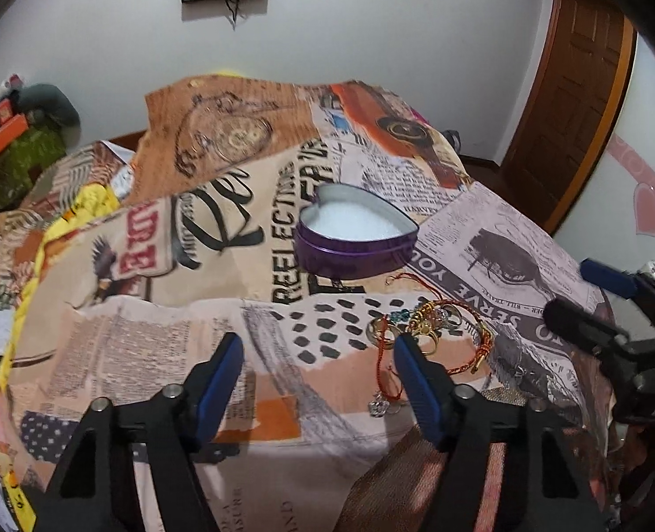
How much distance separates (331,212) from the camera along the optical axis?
236 mm

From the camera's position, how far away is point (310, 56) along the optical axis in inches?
43.04

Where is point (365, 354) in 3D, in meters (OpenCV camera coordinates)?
(0.023, 0.053, 0.156)

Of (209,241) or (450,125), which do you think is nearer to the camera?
(209,241)

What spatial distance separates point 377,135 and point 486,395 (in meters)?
0.63

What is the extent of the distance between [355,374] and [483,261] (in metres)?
0.19

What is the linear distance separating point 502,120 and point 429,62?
0.87m

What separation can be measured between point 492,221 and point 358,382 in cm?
28.1

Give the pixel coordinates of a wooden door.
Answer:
(569, 94)

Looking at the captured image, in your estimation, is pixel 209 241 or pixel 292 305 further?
pixel 209 241

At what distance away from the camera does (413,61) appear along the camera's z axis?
3.909ft

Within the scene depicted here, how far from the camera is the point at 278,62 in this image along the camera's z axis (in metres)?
1.08

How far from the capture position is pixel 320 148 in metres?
0.38

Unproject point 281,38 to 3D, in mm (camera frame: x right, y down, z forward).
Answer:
(-216, -1129, 977)

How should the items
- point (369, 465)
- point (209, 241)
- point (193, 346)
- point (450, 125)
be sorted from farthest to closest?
point (450, 125) → point (209, 241) → point (193, 346) → point (369, 465)

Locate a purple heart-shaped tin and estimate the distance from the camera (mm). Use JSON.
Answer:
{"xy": [355, 242], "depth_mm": 191}

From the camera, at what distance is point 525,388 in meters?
0.12

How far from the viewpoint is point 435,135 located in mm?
658

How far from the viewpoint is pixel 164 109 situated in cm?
46.5
